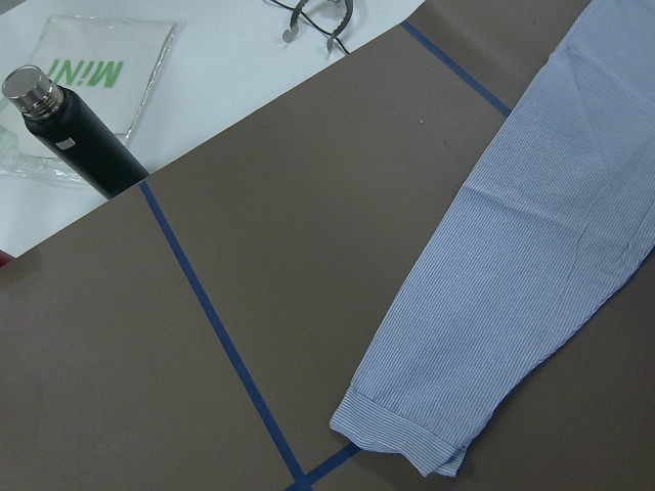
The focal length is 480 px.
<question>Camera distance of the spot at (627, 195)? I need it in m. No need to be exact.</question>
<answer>0.48</answer>
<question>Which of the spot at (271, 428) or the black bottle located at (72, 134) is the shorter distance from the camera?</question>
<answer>spot at (271, 428)</answer>
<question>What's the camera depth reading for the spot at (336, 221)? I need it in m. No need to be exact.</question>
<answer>0.52</answer>
